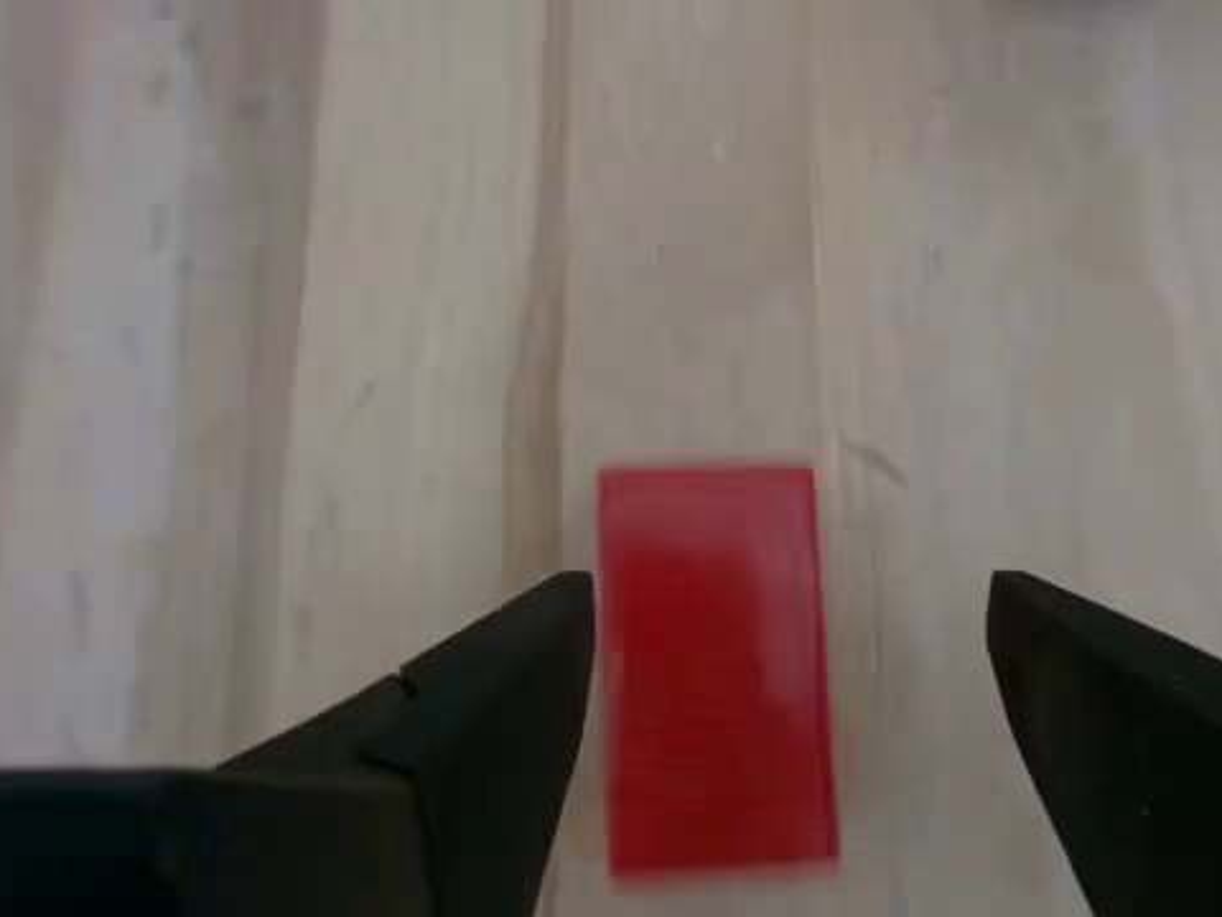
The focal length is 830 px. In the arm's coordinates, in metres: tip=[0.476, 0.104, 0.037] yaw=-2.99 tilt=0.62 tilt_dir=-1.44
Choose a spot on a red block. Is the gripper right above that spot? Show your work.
Red block: pixel (711, 668)
Where the gripper would land: (778, 610)
Error right in the picture ≈ -0.010 m
Error up in the picture ≈ -0.009 m
Picture right, in the arm's axes = (cos(yaw), sin(yaw)) = (cos(-2.99), sin(-2.99)) = (-0.989, -0.151)
Picture up, in the arm's axes = (-sin(yaw), cos(yaw)) = (0.151, -0.989)
Move = error right · picture right + error up · picture up = -0.010 · (-0.989, -0.151) + (-0.009) · (0.151, -0.989) = (0.009, 0.010) m
New position = tip + move = (0.476, 0.104) + (0.009, 0.010) = (0.485, 0.114) m
Distance to move = √(0.009² + 0.010²) = 0.013 m
Lined up (within 0.02 m)? 0.013 < 0.02, so yes
